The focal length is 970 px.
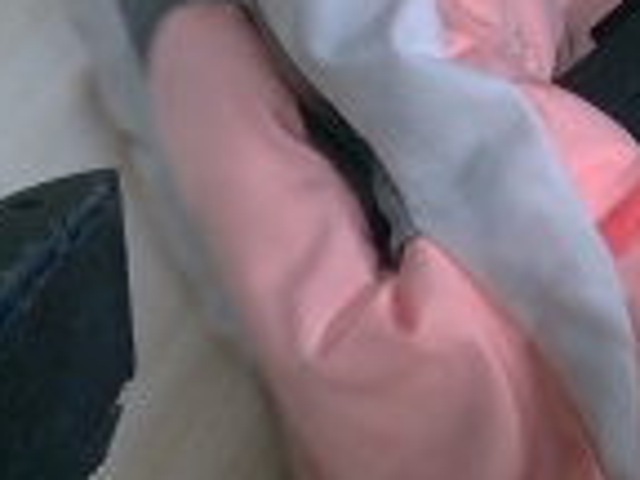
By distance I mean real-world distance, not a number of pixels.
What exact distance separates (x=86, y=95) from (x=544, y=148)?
0.10 metres

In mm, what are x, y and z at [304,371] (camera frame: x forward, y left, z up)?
(91, 1, -12)

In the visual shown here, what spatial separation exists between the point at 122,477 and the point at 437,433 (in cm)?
8.2

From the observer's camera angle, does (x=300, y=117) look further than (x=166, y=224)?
No

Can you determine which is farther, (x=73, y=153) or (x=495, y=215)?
(x=73, y=153)

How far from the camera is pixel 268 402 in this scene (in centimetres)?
16.3

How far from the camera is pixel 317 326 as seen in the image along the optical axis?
0.09 meters

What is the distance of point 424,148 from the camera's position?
96mm

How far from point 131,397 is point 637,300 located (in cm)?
9.1

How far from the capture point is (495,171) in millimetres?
96

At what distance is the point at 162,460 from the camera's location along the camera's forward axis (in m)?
0.16

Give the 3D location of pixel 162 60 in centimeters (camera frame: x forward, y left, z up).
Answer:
(10.5, 1.7, 1.9)

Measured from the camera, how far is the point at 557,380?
89mm

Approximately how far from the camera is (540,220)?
0.09 meters

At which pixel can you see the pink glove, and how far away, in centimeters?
(522, 366), 8.7 centimeters

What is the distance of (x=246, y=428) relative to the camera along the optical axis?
162mm

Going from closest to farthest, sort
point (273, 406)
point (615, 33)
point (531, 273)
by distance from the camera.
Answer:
point (531, 273) < point (615, 33) < point (273, 406)
